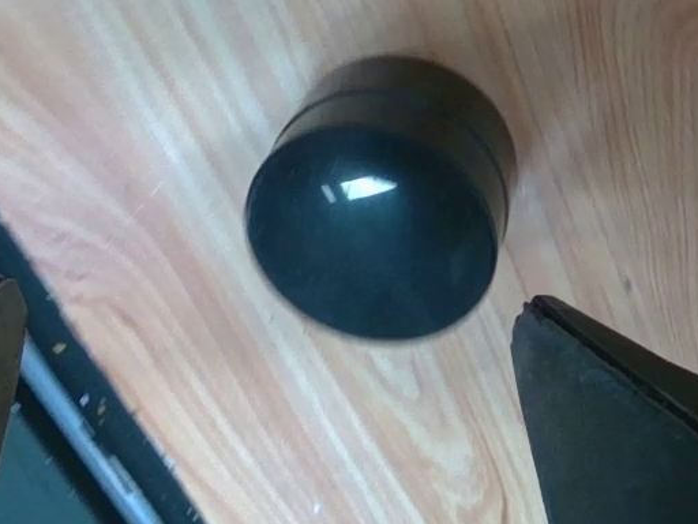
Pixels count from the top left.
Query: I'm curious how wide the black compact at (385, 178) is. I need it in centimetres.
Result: About 4.3 centimetres
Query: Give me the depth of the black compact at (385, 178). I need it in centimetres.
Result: About 14.5 centimetres
